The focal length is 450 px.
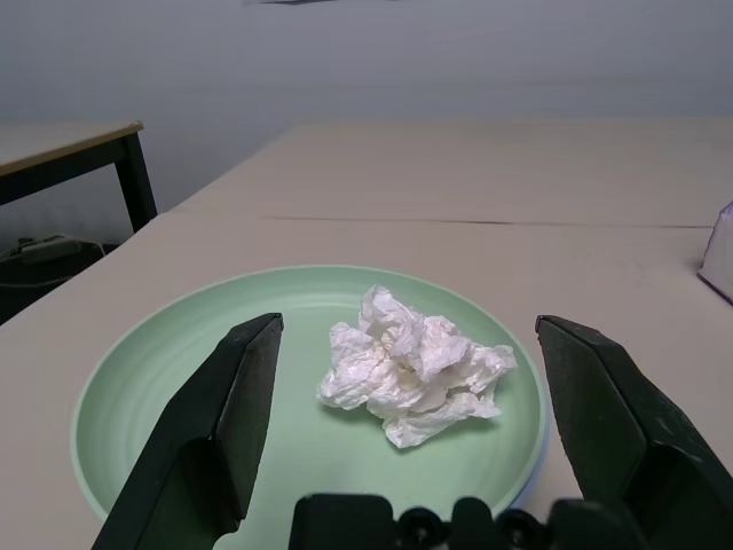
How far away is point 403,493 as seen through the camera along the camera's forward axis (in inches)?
6.41

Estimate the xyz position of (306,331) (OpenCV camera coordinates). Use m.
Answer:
(-0.035, 0.030, 0.253)

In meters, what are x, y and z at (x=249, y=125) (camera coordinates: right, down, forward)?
(-0.382, -0.486, 1.422)

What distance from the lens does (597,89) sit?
1.216m

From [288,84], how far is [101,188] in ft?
3.039

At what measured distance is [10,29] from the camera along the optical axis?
1376mm

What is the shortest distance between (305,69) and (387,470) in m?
1.338

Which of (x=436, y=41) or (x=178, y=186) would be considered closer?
(x=436, y=41)

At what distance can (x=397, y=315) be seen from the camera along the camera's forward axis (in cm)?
19.7

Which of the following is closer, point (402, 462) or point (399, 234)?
point (402, 462)

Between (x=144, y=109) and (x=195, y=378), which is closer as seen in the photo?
(x=195, y=378)

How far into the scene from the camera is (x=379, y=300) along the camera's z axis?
0.680 ft

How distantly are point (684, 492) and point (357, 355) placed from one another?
0.129 meters

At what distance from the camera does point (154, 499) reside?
65mm

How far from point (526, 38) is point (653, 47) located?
0.321 m

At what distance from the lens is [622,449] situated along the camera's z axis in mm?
79

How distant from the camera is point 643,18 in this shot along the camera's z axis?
3.670 ft

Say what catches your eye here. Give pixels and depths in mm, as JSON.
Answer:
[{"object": "crumpled white tissue", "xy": [412, 366], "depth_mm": 182}, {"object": "dark-legged side table", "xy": [69, 149], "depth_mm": 863}]
